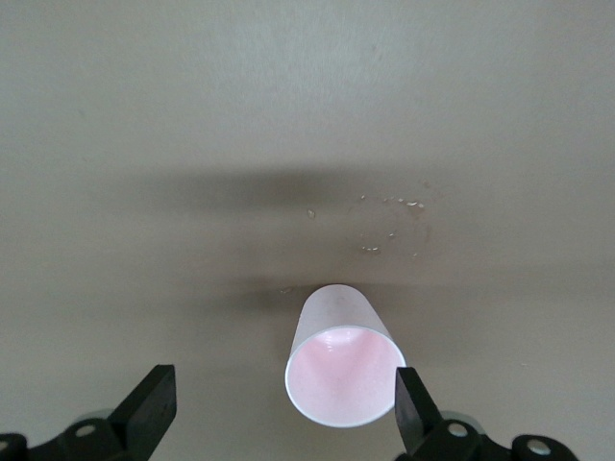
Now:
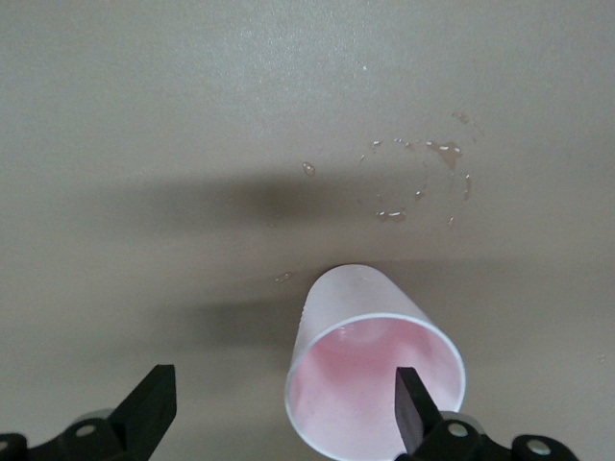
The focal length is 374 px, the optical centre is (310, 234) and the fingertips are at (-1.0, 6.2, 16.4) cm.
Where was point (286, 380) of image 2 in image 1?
[286, 366]
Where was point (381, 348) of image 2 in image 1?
[354, 348]
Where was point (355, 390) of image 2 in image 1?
[333, 376]
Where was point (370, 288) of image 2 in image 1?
[350, 306]
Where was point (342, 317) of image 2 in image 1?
[328, 325]
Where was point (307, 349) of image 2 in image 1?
[302, 345]
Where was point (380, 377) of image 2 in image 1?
[352, 369]
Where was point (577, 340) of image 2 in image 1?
[505, 350]
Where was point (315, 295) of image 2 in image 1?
[309, 306]
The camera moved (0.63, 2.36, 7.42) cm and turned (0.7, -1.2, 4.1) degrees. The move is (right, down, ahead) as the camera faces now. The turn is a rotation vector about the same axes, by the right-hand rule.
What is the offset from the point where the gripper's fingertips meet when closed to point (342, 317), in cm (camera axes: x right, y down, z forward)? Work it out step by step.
In image 1: (328, 325)
Lens distortion: small, but the point shifts too little to triangulate reliably
Estimated depth ≈ 15.4 cm
Right of the camera = (x - centre x) * depth / focal length = (342 - 310) * 15.4 / 374 = 1.3 cm
Down from the camera = (y - centre y) * depth / focal length = (317 - 234) * 15.4 / 374 = 3.4 cm
Offset = (right, down, depth) - fingertips = (1.3, 3.4, 15.4) - (-1.0, 6.2, 16.4) = (2.3, -2.8, -1.0) cm
Between the fingers? no
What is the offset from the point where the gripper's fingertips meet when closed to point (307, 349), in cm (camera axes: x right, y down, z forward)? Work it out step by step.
In image 1: (302, 345)
Lens distortion: small
With the camera's turn undone = (302, 345) rotated by (-0.7, 1.2, -4.1) degrees = (318, 350)
Disparity in x = 318 - 307 = 11 px
Pixels from centre = 318 - 310 = 8 px
Depth = (focal length * move right - pixels from centre * move ahead) / disparity = (374 * 0.63 - 8 * 7.42) / 11 = (235.62 - 59.36) / 11 = 176.26 / 11 = 16.0 cm
Right of the camera = (x - centre x) * depth / focal length = (307 - 310) * 16.0 / 374 = -0.1 cm
Down from the camera = (y - centre y) * depth / focal length = (349 - 234) * 16.0 / 374 = 4.9 cm
Offset = (right, down, depth) - fingertips = (-0.1, 4.9, 16.0) - (-1.0, 6.2, 16.4) = (0.9, -1.3, -0.4) cm
Between the fingers? maybe
